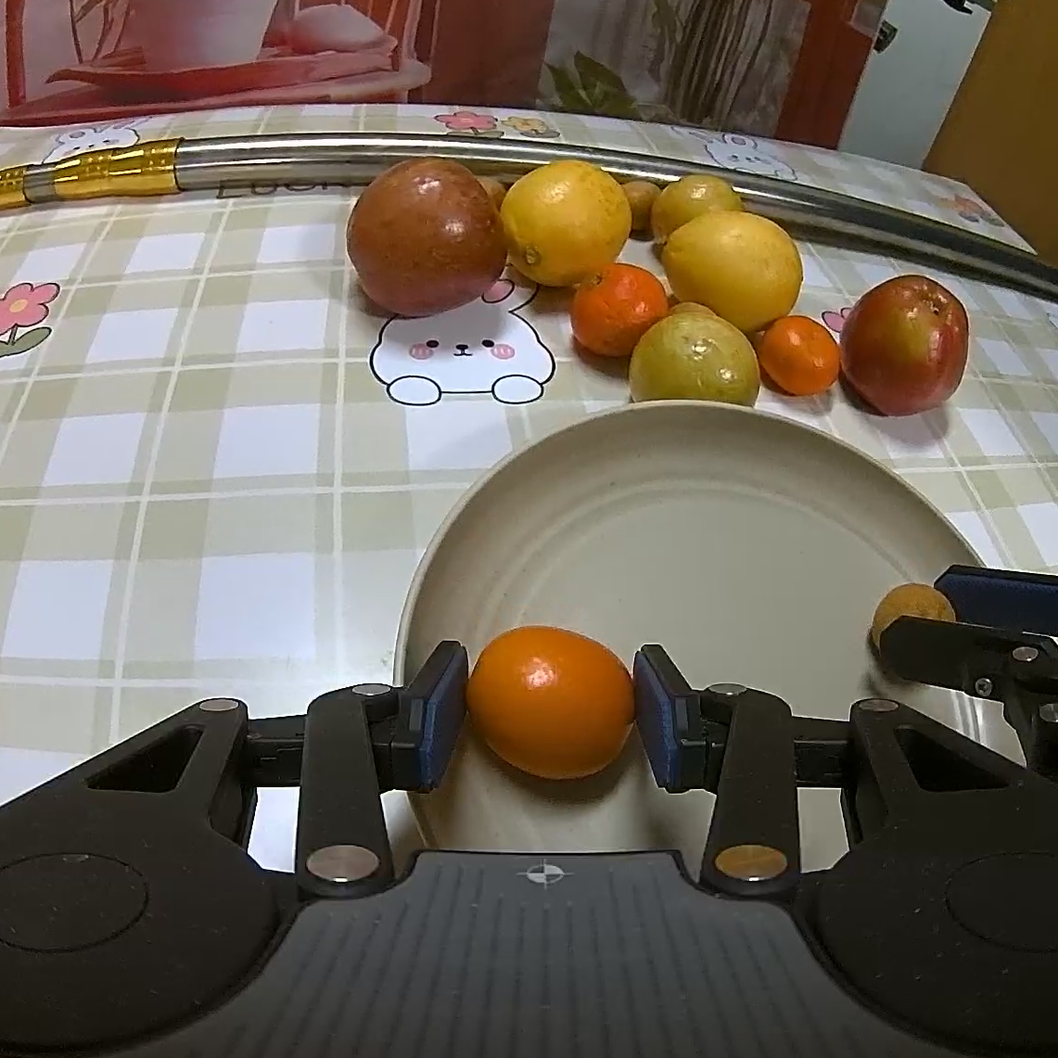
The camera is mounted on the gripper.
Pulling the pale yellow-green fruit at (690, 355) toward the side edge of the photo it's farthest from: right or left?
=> Left.
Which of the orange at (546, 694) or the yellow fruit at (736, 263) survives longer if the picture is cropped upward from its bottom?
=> The yellow fruit.
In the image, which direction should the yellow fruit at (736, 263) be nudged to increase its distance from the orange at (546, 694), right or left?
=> Right.
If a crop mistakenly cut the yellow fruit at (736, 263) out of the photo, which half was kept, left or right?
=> Left.
